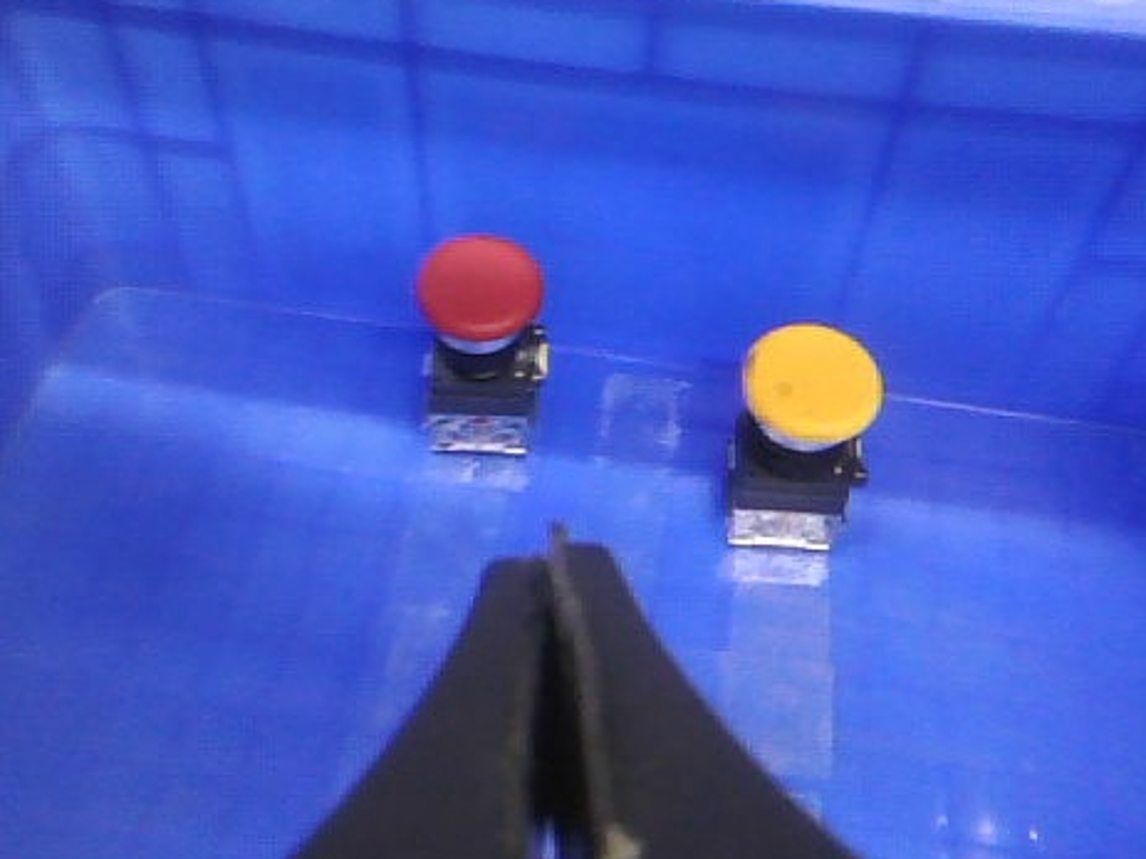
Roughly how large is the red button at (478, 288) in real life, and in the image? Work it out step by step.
Actual span ≈ 3.8 cm
Opposite edges: (417, 288), (543, 288)
Span in pixels = 543 − 417 = 126 px
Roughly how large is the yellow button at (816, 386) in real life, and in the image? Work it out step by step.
Actual span ≈ 3.8 cm
Opposite edges: (746, 386), (882, 386)
Span in pixels = 882 − 746 = 136 px
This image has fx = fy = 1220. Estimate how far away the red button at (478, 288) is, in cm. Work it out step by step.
Distance from the camera = focal length × actual span / span in pixels = 1220 × 3.8 / 126 = 36.8 cm
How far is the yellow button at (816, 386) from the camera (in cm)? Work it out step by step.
Distance from the camera = focal length × actual span / span in pixels = 1220 × 3.8 / 136 = 34.1 cm
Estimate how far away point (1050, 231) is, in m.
0.363
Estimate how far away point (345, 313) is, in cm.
44.9
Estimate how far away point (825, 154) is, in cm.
35.4
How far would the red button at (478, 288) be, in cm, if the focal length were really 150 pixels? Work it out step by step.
Distance from the camera = focal length × actual span / span in pixels = 150 × 3.8 / 126 = 4.5 cm
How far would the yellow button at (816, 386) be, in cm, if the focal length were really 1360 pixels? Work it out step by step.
Distance from the camera = focal length × actual span / span in pixels = 1360 × 3.8 / 136 = 38.0 cm
